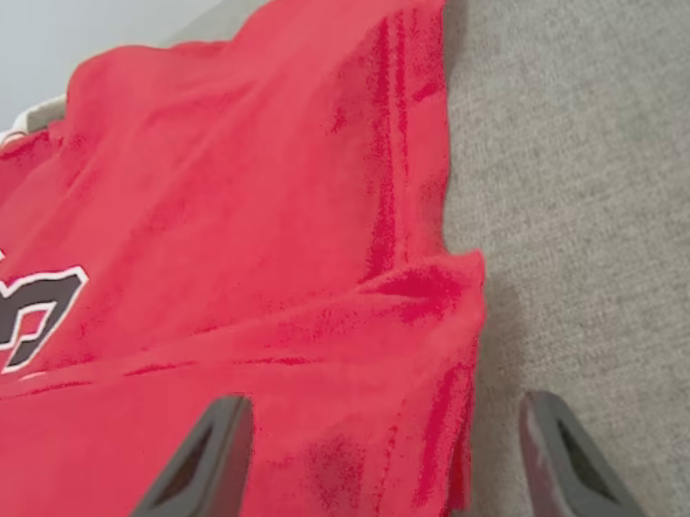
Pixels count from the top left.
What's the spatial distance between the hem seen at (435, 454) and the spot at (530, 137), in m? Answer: roughly 0.090 m
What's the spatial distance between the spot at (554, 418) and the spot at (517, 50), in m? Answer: roughly 0.133 m
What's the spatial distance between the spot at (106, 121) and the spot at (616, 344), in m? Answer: roughly 0.237 m
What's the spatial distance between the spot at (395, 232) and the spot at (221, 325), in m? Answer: roughly 0.052 m
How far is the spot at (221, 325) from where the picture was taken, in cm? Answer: That's 18.0 cm.
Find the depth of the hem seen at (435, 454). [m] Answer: 0.123 m, roughly.
